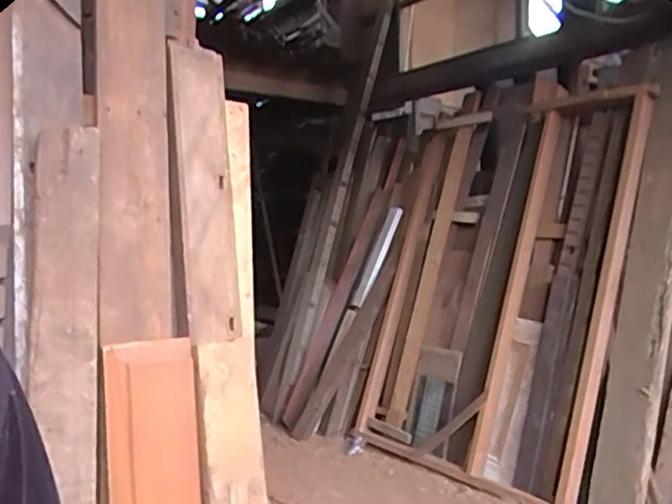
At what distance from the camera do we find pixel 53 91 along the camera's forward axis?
1.293m

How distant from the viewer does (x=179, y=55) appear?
1.471 metres

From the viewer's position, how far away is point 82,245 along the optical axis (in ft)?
4.014

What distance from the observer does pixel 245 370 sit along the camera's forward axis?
1387 millimetres

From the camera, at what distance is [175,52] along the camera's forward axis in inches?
57.97

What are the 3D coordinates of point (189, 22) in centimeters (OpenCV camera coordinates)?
(-36.4, -57.1, 154.2)

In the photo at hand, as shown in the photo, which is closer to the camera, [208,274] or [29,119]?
[29,119]

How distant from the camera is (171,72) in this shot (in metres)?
1.415

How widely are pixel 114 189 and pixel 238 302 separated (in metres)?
0.379

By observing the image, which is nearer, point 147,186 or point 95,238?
point 95,238

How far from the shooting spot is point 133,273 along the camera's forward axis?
1.322 metres

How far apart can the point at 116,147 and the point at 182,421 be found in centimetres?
60.4

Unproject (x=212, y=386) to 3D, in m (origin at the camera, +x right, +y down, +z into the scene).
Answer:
(-0.265, 0.290, 1.332)

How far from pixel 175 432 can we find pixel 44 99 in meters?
0.742

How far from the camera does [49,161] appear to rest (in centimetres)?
124.3

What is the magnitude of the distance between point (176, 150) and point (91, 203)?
251 millimetres

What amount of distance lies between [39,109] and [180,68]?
0.338 metres

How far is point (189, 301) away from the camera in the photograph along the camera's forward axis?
1.363m

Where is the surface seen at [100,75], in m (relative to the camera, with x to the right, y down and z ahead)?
(-0.511, -0.384, 1.345)

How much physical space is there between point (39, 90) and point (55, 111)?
2.00 inches
